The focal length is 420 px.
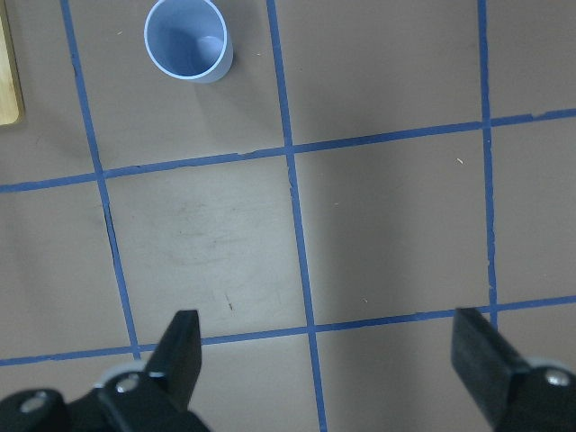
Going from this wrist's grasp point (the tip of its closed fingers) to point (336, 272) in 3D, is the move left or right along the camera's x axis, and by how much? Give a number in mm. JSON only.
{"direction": "right", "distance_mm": 41}

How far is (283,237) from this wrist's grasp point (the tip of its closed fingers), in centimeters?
37.8

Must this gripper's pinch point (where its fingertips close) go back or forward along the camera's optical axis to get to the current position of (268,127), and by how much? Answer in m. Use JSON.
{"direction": "forward", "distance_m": 0.351}

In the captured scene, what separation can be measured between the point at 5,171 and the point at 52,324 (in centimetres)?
20.9

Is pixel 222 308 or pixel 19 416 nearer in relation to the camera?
pixel 19 416

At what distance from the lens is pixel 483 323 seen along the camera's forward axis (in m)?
0.128

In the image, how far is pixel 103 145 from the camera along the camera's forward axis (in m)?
0.517

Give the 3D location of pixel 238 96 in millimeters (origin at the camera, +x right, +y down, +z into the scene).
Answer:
(-68, -141, 504)

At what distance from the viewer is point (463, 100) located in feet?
1.640

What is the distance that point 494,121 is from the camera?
0.504 meters

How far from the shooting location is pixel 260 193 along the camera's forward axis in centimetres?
52.5

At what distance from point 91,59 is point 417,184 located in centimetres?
41.9

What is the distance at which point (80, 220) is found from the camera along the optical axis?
0.536 meters

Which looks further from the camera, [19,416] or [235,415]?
[235,415]

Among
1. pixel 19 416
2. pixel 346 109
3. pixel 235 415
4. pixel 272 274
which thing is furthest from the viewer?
pixel 235 415

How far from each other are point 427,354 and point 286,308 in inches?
7.85

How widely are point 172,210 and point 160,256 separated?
0.064 metres

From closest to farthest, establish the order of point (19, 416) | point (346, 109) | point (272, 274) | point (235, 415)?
point (19, 416), point (346, 109), point (272, 274), point (235, 415)

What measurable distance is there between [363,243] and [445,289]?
12.4cm

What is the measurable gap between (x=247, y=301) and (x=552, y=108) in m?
0.445

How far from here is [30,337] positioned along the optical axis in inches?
22.35

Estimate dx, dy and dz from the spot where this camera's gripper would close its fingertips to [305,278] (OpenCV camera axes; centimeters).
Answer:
(0.2, 4.4, 38.6)

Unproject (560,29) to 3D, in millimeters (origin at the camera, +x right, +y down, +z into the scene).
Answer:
(306, -214, 483)

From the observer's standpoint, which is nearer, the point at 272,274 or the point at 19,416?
the point at 19,416

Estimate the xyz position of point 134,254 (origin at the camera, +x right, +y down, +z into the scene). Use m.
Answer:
(-0.208, 0.051, 0.543)

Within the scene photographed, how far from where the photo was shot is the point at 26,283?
55.3cm

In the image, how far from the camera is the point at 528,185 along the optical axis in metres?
0.518
